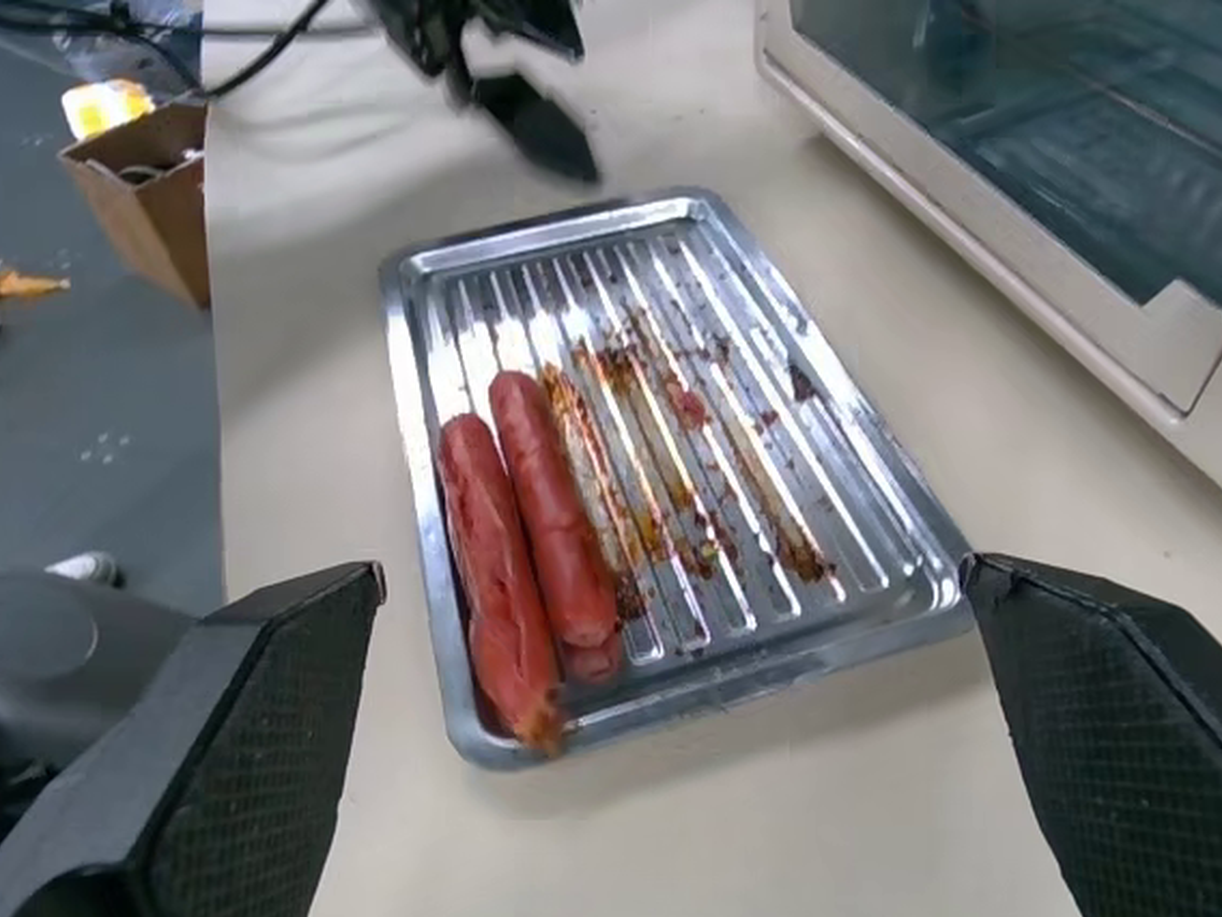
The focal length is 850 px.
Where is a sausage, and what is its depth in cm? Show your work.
Position in the image: (510, 633)
Endpoints: (465, 590), (533, 578)
Apparent size = sqrt((533 - 465)^2 + (590 - 578)^2) = 69 px
Physical size ≈ 1.8 cm
Depth = focal length * physical size / apparent size = 850 * 1.8 / 69 = 22.2 cm
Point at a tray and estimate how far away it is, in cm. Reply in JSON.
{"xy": [784, 549], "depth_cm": 25.3}
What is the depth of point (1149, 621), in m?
0.073
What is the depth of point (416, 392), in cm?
30.1
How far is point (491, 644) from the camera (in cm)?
21.1
